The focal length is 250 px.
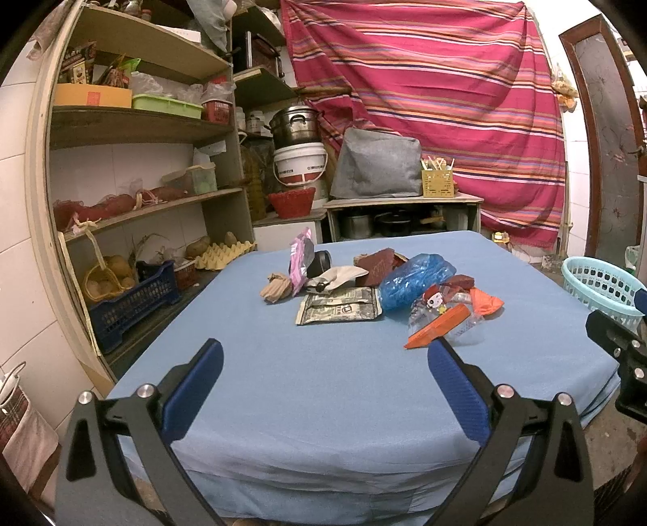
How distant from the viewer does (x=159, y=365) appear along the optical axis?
0.276m

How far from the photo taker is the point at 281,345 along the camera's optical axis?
1.005ft

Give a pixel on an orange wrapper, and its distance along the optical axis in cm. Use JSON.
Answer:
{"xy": [439, 326], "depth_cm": 24.2}

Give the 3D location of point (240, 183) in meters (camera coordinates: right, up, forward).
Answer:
(-0.377, 0.375, 1.033)

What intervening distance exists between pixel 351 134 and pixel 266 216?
63.1 centimetres

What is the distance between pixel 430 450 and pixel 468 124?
1.626 m

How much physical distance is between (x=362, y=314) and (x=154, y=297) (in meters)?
0.581

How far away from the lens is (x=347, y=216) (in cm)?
124.8

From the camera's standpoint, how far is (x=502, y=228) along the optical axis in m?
1.322

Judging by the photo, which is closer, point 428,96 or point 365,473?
point 365,473

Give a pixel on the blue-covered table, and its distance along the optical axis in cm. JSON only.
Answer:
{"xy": [323, 384], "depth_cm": 23.4}

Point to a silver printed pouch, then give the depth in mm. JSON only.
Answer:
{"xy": [339, 309], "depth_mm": 361}

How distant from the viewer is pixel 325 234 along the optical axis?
1.218 m

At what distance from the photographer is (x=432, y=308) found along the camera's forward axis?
0.824ft

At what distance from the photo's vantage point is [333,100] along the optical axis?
1283 millimetres

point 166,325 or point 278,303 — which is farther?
point 166,325

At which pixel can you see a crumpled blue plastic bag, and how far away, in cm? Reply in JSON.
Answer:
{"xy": [412, 278], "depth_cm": 29.0}

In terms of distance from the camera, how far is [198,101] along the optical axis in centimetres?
74.7

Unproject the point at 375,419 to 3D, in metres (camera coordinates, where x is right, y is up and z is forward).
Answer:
(0.045, -0.135, 0.185)

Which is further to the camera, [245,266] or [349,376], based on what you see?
[245,266]

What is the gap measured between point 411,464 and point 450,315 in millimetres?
154

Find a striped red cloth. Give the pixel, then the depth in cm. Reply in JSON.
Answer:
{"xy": [425, 101], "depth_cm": 114.8}

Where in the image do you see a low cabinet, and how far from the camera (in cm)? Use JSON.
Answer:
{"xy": [404, 202], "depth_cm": 103.8}
